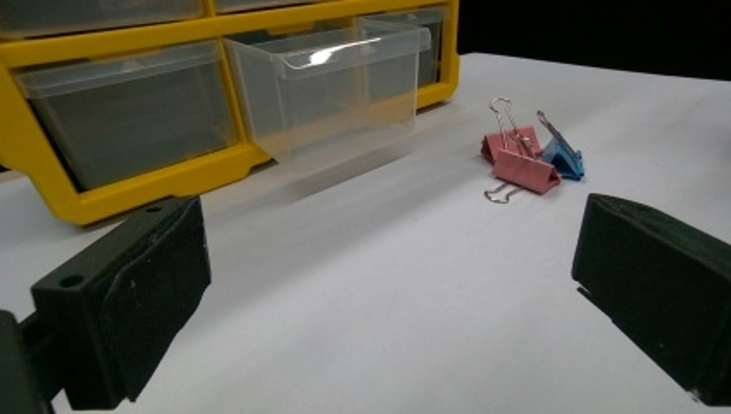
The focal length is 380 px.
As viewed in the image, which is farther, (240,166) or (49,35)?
(240,166)

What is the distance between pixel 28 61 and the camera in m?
0.208

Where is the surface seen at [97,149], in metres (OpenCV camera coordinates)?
(-0.184, -0.040, 0.255)

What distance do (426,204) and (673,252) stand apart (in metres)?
0.200

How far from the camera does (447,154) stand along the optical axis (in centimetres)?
32.8

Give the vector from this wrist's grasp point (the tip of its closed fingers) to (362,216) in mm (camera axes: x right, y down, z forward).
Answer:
(-11, -1, 141)

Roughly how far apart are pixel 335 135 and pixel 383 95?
47 mm

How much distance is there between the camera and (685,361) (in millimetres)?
62

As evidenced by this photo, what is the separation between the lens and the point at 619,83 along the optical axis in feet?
1.559

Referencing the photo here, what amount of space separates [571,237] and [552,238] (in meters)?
0.012

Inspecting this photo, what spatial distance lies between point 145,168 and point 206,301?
0.138m

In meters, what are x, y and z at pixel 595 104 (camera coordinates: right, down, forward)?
(0.257, -0.115, 0.415)

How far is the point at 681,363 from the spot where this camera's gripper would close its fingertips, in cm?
7.0

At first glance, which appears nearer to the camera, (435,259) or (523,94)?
(435,259)

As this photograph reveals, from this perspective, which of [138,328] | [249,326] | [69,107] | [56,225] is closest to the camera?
[138,328]

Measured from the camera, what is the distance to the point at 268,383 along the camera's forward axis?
154 millimetres

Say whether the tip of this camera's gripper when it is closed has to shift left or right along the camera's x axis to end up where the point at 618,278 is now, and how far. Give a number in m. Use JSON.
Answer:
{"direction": "right", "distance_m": 0.041}

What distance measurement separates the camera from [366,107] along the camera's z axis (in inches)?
10.63

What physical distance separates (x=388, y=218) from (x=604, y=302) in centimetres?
17.6

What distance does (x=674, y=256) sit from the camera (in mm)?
62

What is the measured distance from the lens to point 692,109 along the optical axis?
1.261 ft

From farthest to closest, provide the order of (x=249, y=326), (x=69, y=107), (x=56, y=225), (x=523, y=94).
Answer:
1. (x=523, y=94)
2. (x=56, y=225)
3. (x=69, y=107)
4. (x=249, y=326)

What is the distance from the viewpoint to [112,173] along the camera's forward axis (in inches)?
10.43

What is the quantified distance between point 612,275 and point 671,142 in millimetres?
337

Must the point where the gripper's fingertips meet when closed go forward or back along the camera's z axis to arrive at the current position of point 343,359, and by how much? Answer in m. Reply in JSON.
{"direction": "forward", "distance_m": 0.048}

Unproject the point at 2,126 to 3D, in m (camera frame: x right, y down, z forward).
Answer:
(-0.205, -0.045, 0.210)
